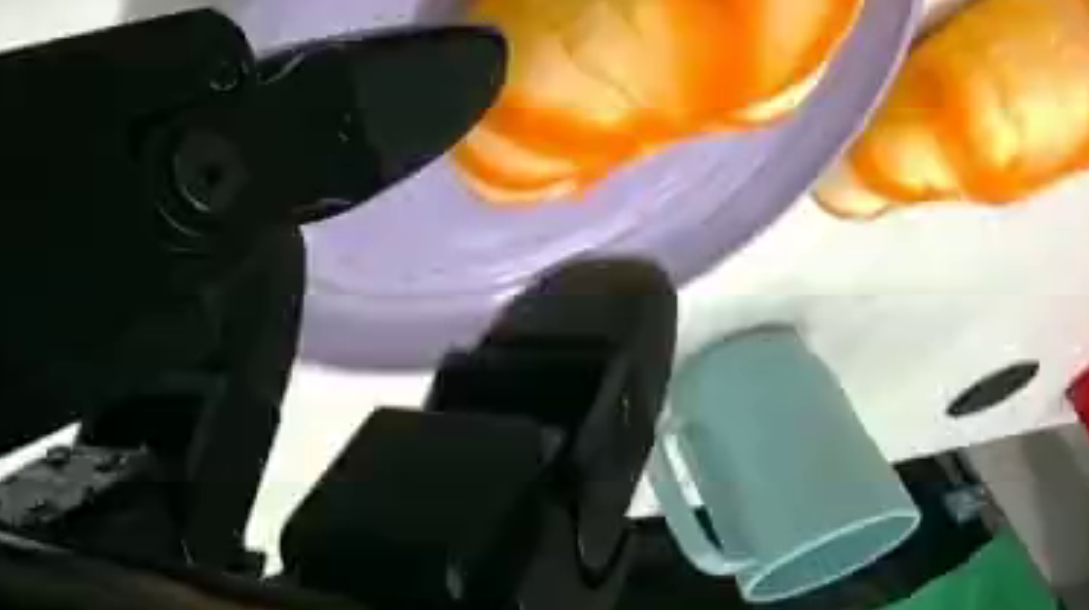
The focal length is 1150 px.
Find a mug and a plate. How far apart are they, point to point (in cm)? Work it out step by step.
Mug: at (801, 497), depth ≈ 43.6 cm
Plate: at (413, 272), depth ≈ 34.3 cm
Offset across the image ≈ 16.2 cm
Depth offset = 43.6 - 34.3 = 9.3 cm
Total distance = sqrt(offset across the image^2 + depth offset^2) = sqrt(16.2^2 + 9.3^2) = 18.7 cm
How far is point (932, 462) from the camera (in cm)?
116.3
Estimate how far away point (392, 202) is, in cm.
31.6
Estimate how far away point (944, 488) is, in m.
1.162
